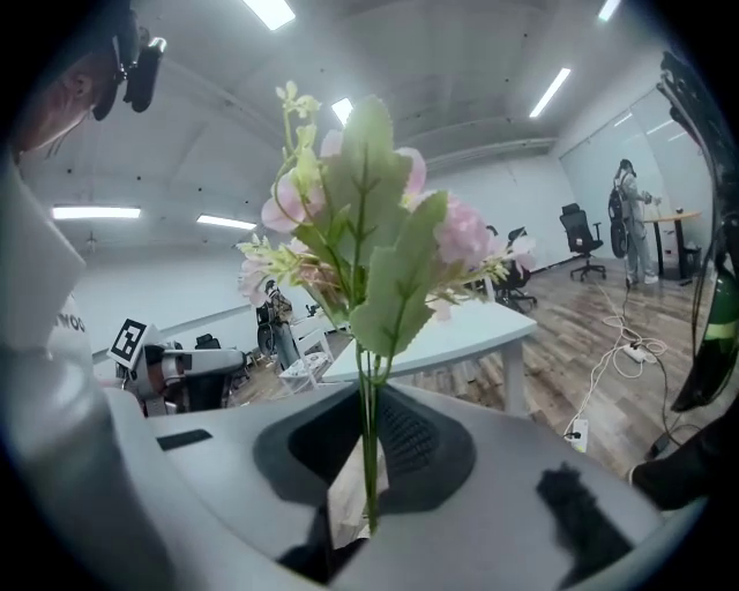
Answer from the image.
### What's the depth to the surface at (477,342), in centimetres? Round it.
39 centimetres

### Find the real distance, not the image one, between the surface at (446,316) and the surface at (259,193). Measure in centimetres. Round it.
416 centimetres

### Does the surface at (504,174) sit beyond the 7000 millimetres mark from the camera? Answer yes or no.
No

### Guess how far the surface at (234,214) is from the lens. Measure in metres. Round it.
2.92 metres

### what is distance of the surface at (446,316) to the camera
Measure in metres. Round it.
0.59 metres

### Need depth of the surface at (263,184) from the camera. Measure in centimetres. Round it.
276 centimetres

